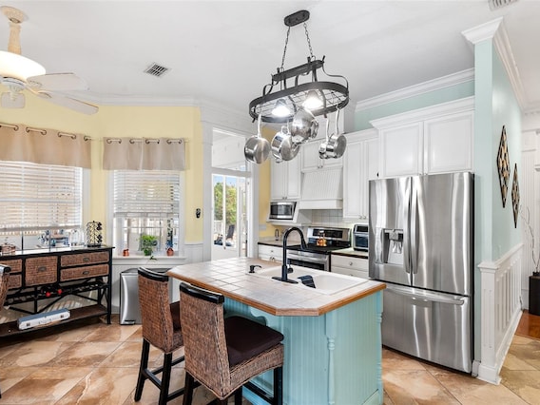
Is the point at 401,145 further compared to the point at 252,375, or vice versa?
the point at 401,145

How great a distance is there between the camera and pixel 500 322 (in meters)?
2.90

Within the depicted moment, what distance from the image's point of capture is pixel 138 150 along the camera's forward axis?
4.18 m

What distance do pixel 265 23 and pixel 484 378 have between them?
3.48 m

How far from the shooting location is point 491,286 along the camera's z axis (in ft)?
8.61

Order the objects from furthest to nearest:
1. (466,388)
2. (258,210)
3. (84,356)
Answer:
(258,210)
(84,356)
(466,388)

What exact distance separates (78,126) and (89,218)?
1202 mm

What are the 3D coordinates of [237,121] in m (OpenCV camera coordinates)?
(-0.50, -1.23, 4.72)

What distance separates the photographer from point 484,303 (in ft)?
8.72

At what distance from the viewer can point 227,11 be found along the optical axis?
7.80 ft

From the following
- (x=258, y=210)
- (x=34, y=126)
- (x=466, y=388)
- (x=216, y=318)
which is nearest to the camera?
(x=216, y=318)

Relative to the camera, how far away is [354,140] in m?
4.10

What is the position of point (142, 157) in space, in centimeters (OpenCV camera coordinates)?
(-173, -61, 418)

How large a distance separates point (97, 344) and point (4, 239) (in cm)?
165

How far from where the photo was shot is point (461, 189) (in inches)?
107

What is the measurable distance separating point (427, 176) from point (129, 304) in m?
3.66

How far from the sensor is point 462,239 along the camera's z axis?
2.72 metres

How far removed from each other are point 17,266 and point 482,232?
4486 mm

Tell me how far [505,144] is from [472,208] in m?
1.00

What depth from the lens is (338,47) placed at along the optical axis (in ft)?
9.47

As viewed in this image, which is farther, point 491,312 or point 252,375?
point 491,312

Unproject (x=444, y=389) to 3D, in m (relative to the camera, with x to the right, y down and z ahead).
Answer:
(1.41, 1.51, 2.54)

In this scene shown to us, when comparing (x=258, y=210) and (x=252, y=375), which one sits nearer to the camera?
(x=252, y=375)
